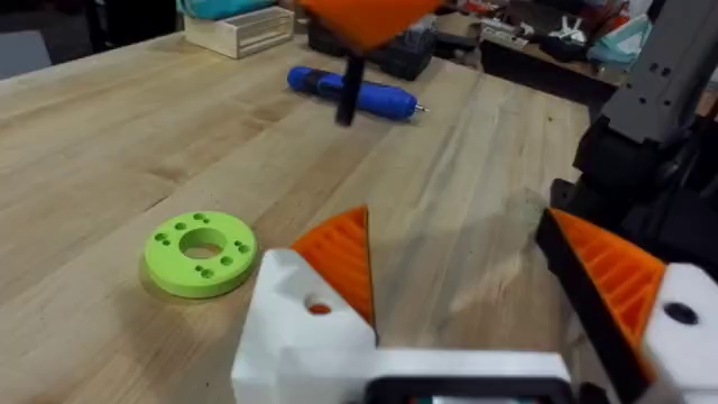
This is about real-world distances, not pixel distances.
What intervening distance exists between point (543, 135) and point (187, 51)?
63.2cm

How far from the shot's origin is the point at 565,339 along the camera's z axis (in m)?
0.37

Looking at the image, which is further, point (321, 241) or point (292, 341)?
point (321, 241)

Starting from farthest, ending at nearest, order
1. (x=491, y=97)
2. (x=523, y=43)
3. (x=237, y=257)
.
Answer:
1. (x=523, y=43)
2. (x=491, y=97)
3. (x=237, y=257)

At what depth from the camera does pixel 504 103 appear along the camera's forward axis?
2.619ft

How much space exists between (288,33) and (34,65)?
930mm

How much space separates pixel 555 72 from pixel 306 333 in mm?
1859

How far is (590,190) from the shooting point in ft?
1.44

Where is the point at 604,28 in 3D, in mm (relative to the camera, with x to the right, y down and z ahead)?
(1023, -731, 1681)

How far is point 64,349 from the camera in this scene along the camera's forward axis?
0.28m

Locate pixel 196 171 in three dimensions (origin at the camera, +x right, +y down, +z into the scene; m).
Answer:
(-0.176, -0.039, 0.452)

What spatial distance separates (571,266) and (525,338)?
242 millimetres

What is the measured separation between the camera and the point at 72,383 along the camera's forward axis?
25.9 cm

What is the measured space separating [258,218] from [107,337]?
0.546ft

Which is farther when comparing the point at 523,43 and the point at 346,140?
the point at 523,43

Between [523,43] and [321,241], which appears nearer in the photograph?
[321,241]

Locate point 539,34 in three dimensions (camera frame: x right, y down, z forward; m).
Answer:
(0.755, -0.708, 1.684)

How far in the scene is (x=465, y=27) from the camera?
5.505 ft

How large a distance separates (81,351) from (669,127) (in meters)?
0.50

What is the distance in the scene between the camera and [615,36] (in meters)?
1.59

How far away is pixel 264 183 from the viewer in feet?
1.50

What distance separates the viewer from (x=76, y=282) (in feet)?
1.04

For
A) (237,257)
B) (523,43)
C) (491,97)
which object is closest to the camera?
(237,257)
